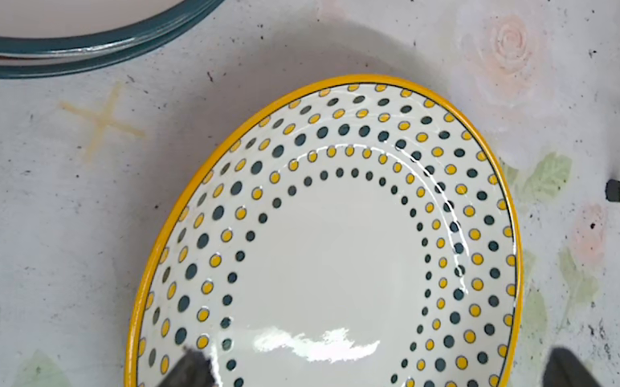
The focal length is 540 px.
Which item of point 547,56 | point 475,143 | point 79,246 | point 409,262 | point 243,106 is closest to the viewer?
point 79,246

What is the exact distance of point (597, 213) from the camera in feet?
1.28

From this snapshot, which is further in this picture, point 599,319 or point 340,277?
point 599,319

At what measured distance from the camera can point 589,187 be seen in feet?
1.26

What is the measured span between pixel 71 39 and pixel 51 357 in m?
0.12

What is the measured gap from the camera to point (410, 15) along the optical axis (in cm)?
29.5

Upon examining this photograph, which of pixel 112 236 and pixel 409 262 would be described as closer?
pixel 112 236

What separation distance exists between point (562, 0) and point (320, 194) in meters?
0.23

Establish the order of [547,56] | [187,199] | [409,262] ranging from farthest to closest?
[547,56] > [409,262] > [187,199]

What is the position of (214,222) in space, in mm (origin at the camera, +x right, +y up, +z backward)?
(-40, -9, -253)

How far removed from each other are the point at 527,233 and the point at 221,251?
20.9 cm

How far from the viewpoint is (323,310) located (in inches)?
11.42

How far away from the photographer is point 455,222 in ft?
1.03

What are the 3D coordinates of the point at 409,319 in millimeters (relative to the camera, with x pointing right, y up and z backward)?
(57, -63, -315)

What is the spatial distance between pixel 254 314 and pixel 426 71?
153 millimetres

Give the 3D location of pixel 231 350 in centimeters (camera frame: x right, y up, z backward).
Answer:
(-3.3, -6.3, -27.0)

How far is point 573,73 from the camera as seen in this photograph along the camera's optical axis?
36.5 centimetres

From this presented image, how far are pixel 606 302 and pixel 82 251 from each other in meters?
0.36

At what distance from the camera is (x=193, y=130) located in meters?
0.25

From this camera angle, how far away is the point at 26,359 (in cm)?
23.6

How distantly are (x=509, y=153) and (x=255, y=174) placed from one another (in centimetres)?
17.7

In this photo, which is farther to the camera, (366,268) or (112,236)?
(366,268)

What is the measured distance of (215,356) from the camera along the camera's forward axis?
26.5 centimetres
